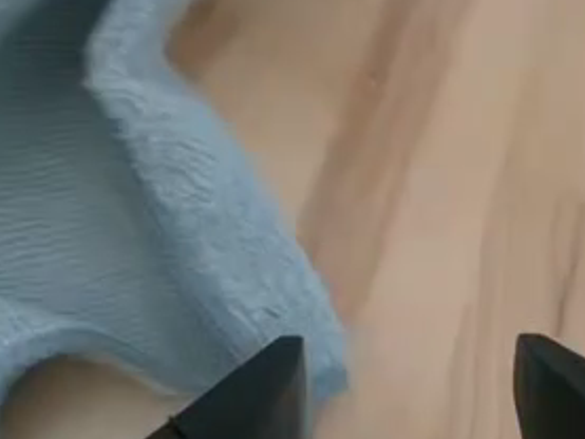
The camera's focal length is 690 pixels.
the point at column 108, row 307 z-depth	14.5 cm
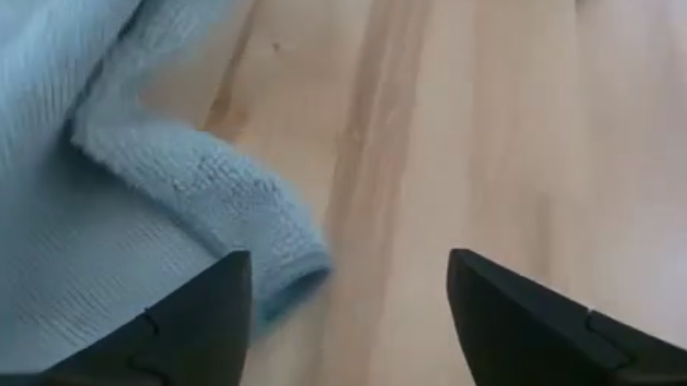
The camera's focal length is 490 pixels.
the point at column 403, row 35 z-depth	20.5 cm
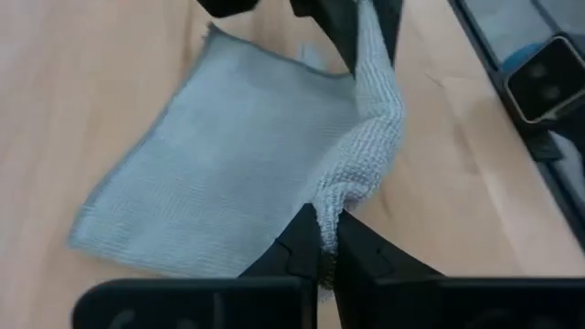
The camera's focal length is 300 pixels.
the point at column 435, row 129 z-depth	19.9 cm
